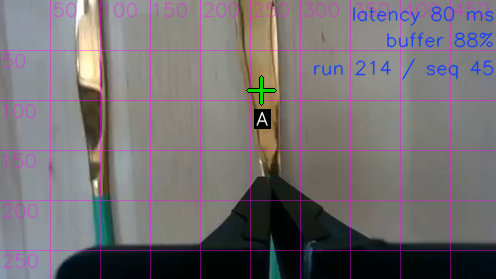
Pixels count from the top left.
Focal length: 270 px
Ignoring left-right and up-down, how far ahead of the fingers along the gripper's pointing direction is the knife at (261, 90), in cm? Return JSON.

{"answer_cm": 2.8}

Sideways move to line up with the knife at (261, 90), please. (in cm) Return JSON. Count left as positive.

{"left_cm": 0.3}

